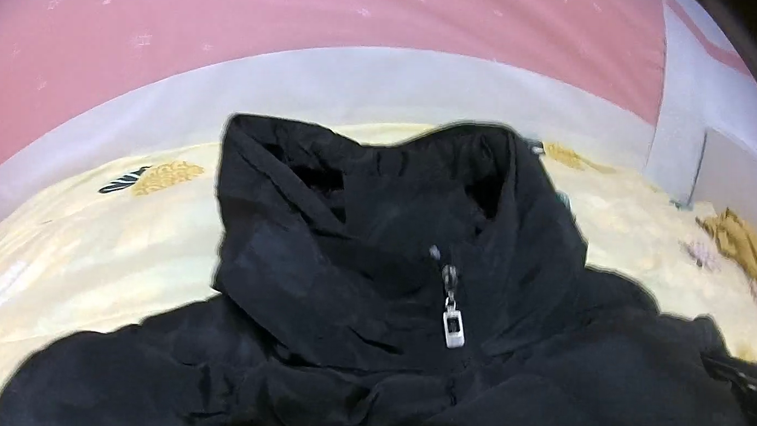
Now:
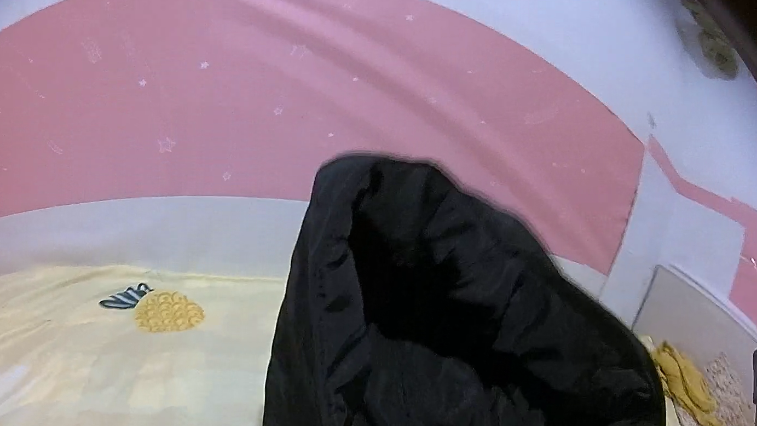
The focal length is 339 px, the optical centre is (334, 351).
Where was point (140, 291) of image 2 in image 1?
[140, 171]
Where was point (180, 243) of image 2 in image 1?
[175, 121]
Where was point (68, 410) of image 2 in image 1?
[55, 277]
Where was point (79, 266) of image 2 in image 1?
[80, 175]
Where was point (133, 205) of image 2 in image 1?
[121, 101]
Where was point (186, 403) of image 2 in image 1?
[173, 235]
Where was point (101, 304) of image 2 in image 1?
[100, 191]
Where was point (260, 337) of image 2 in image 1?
hidden
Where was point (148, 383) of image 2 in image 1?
[136, 230]
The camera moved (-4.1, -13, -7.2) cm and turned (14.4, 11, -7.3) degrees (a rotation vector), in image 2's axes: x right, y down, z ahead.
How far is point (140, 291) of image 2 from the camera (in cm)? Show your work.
Same point in image 1: (140, 171)
Lens distortion: too large to triangulate
Depth: about 50.9 cm
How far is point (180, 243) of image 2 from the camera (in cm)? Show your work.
Same point in image 1: (175, 121)
Lens distortion: too large to triangulate
Depth: about 55.0 cm
